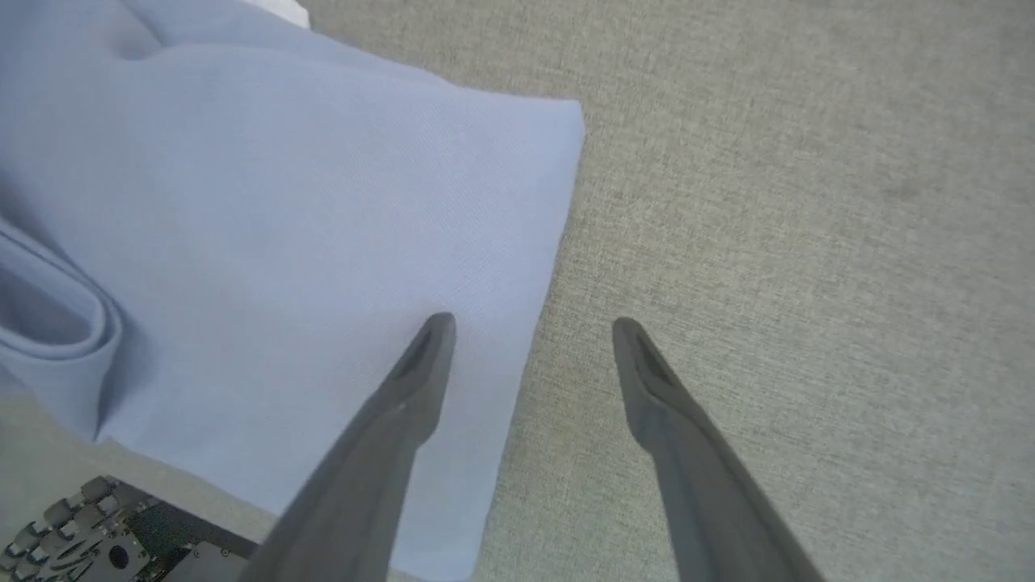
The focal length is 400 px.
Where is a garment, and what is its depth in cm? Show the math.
Pixel: (275, 196)
Edges: (187, 471), (304, 30)
Size in the image = sqrt((304 - 187)^2 + (471 - 30)^2) = 456 px
True size ≈ 16.2 cm
Distance = focal length * true size / size in the image = 400 * 16.2 / 456 = 14.2 cm
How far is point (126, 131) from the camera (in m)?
0.13
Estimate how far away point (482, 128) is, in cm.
12.3
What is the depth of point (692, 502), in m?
0.06
